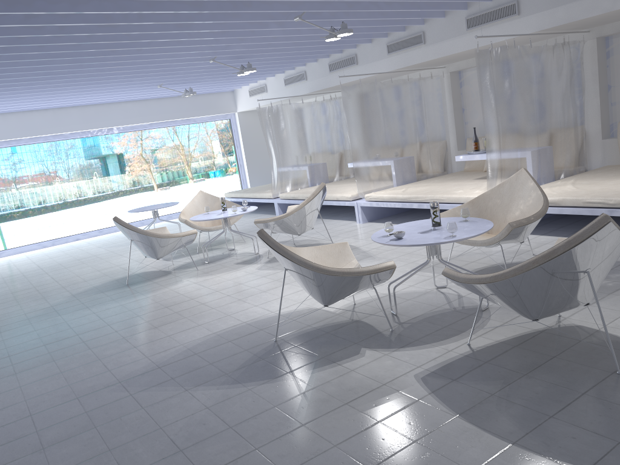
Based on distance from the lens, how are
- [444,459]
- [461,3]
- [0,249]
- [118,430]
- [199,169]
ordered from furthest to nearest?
1. [199,169]
2. [0,249]
3. [461,3]
4. [118,430]
5. [444,459]

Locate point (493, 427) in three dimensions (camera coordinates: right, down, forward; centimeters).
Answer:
(76, 81, 223)

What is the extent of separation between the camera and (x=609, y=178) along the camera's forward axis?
5428 millimetres

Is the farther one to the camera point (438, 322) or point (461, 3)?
point (461, 3)

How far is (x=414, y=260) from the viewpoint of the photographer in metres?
5.03

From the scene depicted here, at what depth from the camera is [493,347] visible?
297 centimetres

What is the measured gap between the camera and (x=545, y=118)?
5930mm

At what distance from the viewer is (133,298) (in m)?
5.26

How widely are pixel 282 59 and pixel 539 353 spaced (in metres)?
6.54

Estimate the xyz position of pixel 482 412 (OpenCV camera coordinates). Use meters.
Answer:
(0.76, 0.79, 2.35)

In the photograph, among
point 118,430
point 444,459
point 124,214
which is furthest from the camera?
point 124,214

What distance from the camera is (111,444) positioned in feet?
8.46

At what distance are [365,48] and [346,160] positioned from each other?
7.83 ft

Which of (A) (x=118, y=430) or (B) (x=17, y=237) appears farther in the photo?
(B) (x=17, y=237)

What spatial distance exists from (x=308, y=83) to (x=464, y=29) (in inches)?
135

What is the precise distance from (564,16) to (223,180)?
943 centimetres

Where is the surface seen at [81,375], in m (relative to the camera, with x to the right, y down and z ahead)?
(-1.49, 0.93, 3.49)

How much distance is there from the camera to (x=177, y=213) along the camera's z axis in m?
11.3

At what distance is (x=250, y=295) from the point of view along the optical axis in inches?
186

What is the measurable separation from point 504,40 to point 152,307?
478 centimetres

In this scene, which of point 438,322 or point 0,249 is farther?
point 0,249

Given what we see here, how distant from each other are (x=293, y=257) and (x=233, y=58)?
495 cm

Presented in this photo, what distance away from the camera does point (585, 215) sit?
18.9 feet
